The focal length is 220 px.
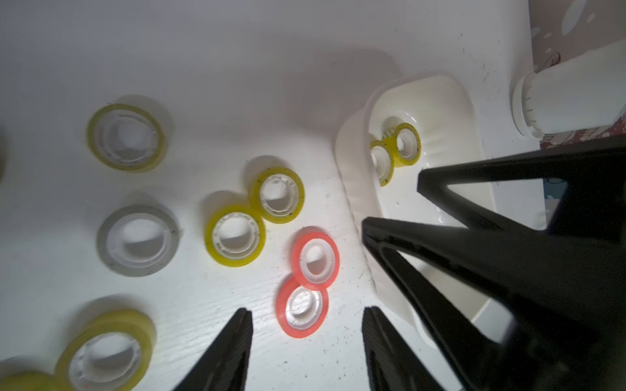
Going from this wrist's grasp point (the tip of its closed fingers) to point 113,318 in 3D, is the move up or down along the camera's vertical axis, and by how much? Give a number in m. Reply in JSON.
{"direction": "down", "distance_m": 0.029}

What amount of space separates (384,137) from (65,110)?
0.282 metres

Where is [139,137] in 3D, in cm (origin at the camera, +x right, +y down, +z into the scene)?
(-12.7, -3.7, 16.3)

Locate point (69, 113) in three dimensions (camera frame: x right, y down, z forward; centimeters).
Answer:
(-16.4, -5.0, 14.9)

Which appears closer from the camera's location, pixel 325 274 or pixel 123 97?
pixel 123 97

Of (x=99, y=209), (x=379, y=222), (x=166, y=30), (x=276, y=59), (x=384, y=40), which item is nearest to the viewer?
(x=379, y=222)

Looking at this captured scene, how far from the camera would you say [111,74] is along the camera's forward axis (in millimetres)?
159

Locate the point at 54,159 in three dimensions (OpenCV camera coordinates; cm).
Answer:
(-17.0, -2.0, 14.5)

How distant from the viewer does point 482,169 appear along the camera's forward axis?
0.109 metres

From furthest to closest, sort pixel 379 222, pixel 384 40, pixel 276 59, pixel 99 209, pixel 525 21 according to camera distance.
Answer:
pixel 525 21, pixel 384 40, pixel 276 59, pixel 99 209, pixel 379 222

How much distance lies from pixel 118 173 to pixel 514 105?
593 mm

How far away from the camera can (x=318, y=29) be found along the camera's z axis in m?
0.235

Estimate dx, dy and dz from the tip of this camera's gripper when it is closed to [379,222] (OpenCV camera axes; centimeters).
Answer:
(3.1, -3.8, 0.1)

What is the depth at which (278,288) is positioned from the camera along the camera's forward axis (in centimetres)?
20.8

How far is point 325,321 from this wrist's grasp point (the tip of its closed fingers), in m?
0.155

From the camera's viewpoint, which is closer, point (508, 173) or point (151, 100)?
point (508, 173)

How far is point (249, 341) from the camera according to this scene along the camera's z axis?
9.4 centimetres

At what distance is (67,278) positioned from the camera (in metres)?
0.146

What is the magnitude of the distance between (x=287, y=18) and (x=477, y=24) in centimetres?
35.8

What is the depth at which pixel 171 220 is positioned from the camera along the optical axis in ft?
0.519

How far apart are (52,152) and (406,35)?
37.8 centimetres

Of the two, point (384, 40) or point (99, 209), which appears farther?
point (384, 40)

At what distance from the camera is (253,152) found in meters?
0.202

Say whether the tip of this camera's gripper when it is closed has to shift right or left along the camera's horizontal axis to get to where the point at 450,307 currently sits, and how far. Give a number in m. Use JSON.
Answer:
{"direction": "right", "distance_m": 0.052}

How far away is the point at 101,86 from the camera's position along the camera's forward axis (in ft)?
0.514

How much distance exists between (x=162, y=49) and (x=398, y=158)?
0.245 meters

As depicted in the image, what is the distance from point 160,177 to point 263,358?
0.173m
